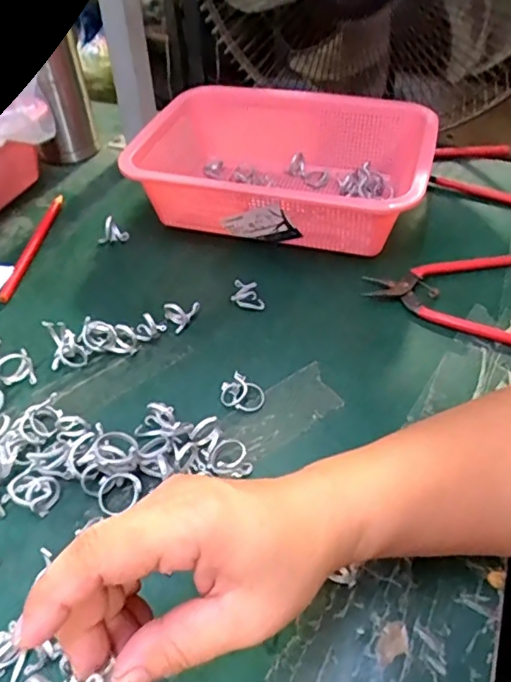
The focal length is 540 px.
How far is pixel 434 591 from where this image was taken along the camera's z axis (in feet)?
0.95

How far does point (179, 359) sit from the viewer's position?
1.354ft

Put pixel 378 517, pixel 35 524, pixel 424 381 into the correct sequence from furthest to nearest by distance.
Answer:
pixel 424 381
pixel 35 524
pixel 378 517

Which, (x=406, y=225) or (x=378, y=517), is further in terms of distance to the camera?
(x=406, y=225)

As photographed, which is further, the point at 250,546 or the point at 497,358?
the point at 497,358

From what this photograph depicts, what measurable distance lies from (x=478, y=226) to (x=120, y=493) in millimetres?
393

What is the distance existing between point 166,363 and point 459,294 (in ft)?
0.80

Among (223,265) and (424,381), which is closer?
(424,381)

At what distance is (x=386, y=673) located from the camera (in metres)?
0.26

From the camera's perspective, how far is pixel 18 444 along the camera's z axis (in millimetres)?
352

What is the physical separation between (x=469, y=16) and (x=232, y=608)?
0.51m

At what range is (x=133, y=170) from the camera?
46.9 centimetres

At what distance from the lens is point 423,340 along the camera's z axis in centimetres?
41.8

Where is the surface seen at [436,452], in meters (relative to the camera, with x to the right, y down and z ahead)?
(0.089, 0.055, 0.268)

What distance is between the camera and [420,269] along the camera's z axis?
462 millimetres

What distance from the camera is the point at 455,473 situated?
260mm

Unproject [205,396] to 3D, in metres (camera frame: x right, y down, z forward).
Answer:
(-0.036, 0.039, 0.385)

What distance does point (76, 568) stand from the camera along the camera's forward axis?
0.18 metres

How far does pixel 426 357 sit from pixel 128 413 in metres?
0.22

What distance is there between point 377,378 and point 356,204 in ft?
0.45

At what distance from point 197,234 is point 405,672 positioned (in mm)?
389

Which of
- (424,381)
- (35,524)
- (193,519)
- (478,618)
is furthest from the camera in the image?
(424,381)

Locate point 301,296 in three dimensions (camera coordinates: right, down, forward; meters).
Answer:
(0.038, -0.037, 0.455)
